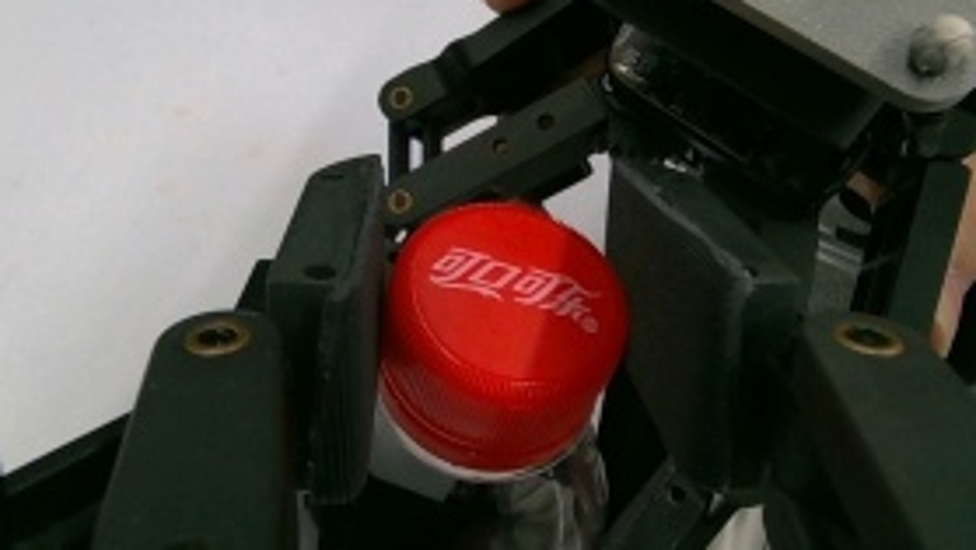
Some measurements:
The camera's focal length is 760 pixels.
Is the red cap at (501, 327) under 2 inches wide? Return a boolean. True
To get to the red cap at (501, 327), what vertical direction in the photo does the bottle need to move in? up
